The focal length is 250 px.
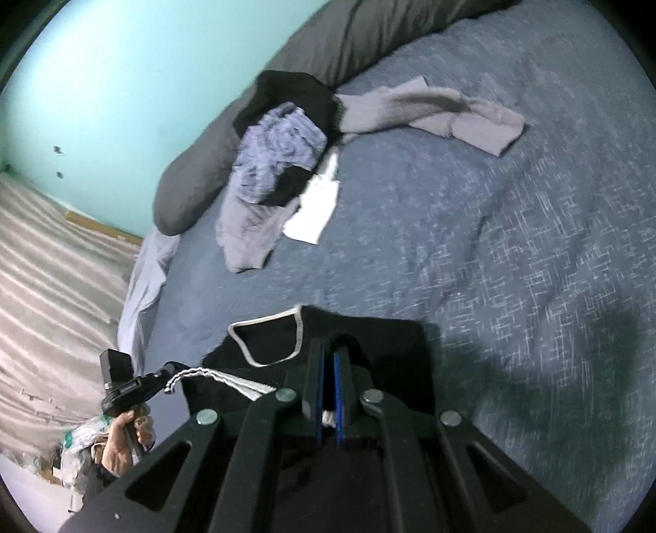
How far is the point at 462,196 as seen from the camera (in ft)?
0.727

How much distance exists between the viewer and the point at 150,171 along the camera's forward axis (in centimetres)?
108.5

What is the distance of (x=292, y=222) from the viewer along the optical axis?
1.373 feet

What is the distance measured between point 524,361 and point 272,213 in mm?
435

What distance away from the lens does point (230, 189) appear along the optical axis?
503 mm

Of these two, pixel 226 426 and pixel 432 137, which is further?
pixel 432 137

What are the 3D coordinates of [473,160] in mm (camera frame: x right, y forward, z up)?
(161, 222, 133)

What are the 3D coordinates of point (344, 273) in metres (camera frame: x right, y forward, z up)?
(0.021, 0.303, 0.009)

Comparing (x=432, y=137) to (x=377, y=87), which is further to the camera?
(x=377, y=87)

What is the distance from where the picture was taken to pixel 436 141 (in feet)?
0.876

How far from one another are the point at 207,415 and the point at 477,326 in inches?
7.69

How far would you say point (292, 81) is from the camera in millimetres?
495

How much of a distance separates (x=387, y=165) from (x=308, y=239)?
160 millimetres

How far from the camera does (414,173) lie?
27.8 cm

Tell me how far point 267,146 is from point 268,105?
0.809ft

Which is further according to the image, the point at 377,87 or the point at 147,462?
the point at 377,87

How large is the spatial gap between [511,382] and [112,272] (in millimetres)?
2327

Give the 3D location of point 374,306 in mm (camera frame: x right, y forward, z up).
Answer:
(49, 256, -25)

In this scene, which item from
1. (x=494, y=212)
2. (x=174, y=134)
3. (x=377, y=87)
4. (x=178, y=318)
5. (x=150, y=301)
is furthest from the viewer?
(x=150, y=301)

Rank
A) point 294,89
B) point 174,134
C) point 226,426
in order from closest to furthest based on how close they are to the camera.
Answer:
point 226,426 < point 294,89 < point 174,134

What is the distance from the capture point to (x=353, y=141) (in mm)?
399

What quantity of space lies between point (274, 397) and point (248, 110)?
0.765m

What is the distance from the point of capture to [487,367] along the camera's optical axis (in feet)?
0.524
